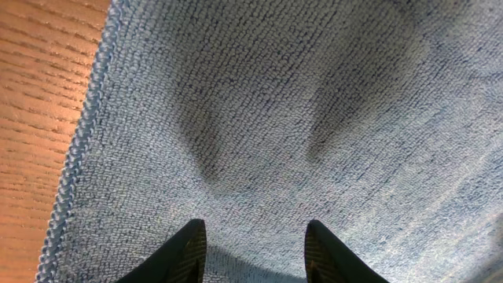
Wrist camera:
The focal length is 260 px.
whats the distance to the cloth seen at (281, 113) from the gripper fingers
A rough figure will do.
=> approx. 5 centimetres
